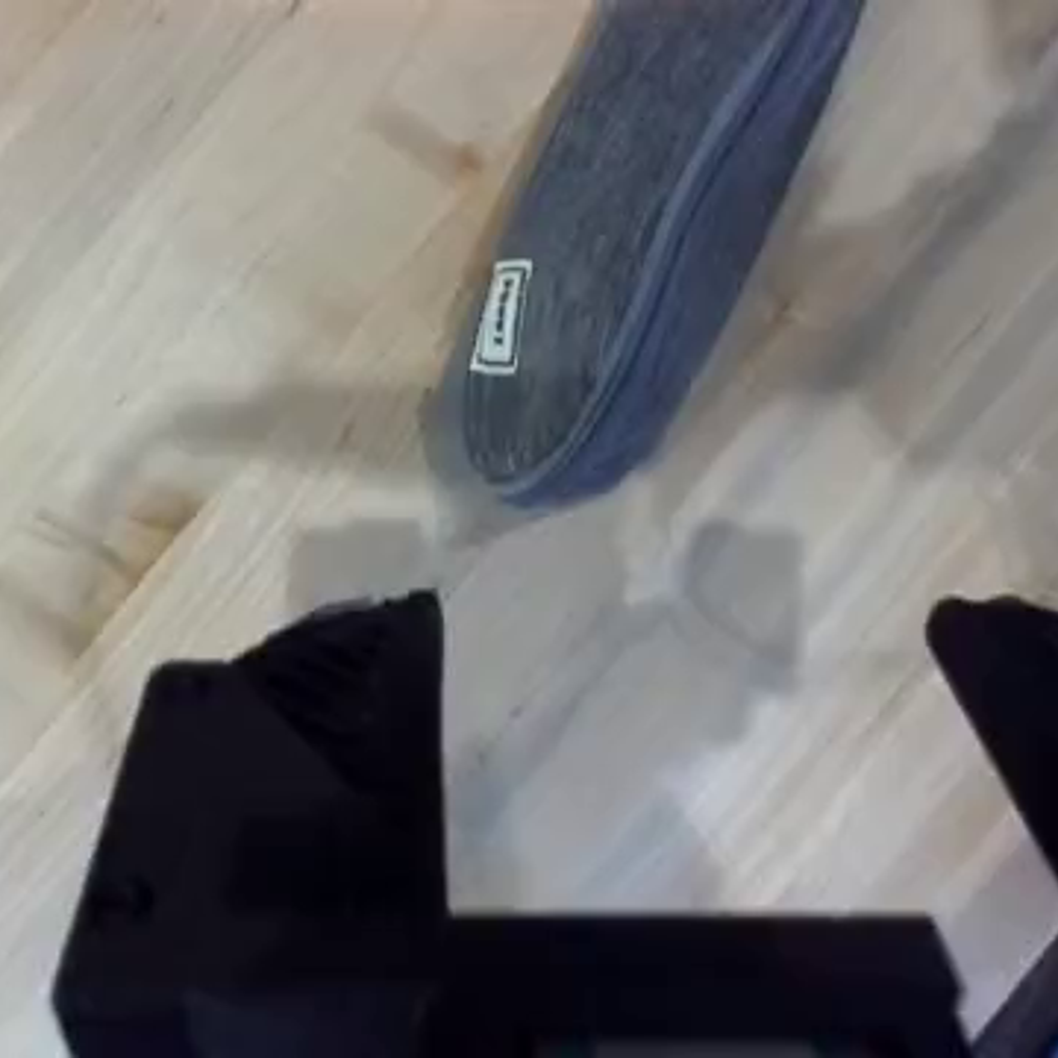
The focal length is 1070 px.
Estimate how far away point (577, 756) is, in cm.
40.2
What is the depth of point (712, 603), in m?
0.40
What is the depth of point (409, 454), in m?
0.40
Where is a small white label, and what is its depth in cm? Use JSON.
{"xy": [504, 318], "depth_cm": 34.7}
